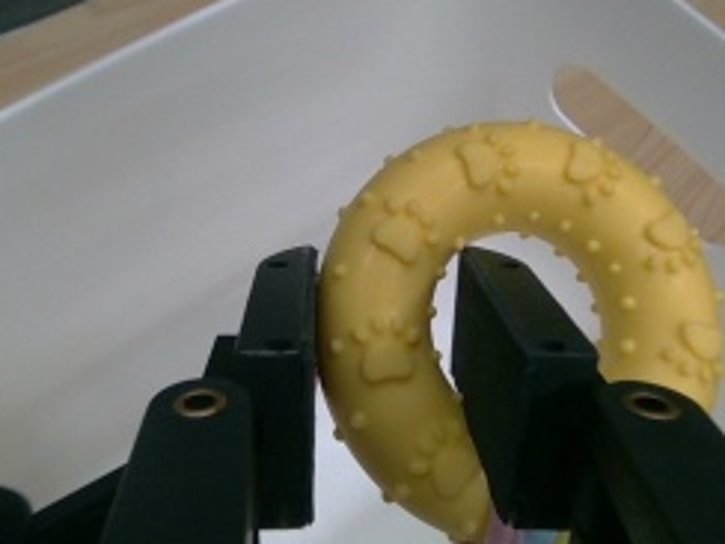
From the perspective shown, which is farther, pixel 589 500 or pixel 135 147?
pixel 135 147

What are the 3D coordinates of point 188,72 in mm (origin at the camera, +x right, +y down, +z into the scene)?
(-48, -55, 173)

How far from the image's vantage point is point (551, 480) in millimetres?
80

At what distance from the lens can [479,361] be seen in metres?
0.09

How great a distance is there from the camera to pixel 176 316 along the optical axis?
0.26m

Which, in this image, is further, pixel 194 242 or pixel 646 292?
pixel 194 242

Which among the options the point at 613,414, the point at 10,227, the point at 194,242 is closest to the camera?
the point at 613,414

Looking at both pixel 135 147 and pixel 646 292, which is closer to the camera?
pixel 646 292

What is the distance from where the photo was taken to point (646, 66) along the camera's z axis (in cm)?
20.5

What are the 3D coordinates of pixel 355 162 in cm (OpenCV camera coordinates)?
(-0.4, -4.7, 27.6)

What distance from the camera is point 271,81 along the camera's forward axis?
0.661 ft

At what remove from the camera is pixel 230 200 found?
237mm

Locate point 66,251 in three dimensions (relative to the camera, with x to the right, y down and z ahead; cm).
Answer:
(-9.1, -0.6, 19.3)

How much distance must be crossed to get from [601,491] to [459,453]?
0.02 meters

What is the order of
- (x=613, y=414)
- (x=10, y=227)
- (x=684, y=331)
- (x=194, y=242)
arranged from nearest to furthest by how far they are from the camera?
(x=613, y=414)
(x=684, y=331)
(x=10, y=227)
(x=194, y=242)

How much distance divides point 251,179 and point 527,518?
0.586 ft

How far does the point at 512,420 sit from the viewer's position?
79 mm

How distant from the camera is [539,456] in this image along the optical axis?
0.259 feet

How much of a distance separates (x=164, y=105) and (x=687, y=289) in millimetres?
140

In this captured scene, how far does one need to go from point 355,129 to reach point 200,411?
20.0cm

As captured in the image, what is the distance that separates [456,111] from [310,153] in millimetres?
68

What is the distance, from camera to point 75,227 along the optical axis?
0.19m

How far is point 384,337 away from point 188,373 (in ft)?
0.62
